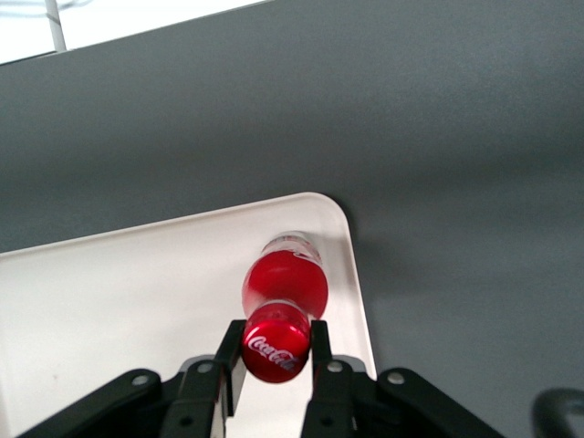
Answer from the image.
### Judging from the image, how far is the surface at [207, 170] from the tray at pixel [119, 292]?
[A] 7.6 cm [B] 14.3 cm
[B] 14.3 cm

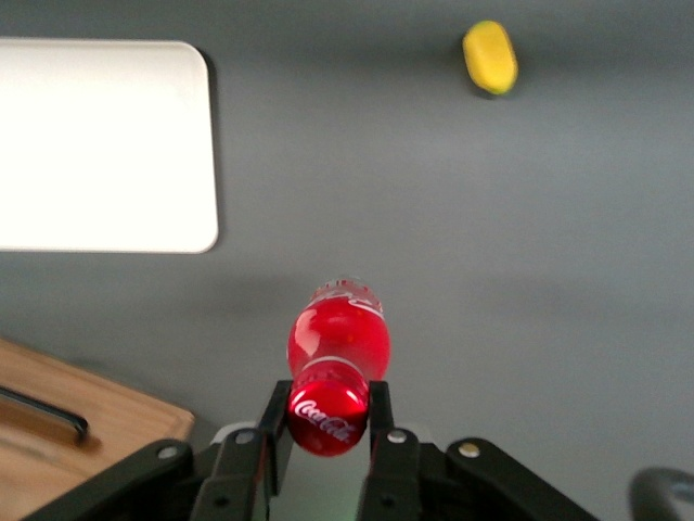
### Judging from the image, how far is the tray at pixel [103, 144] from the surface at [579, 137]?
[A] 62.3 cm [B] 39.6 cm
[A] 62.3 cm

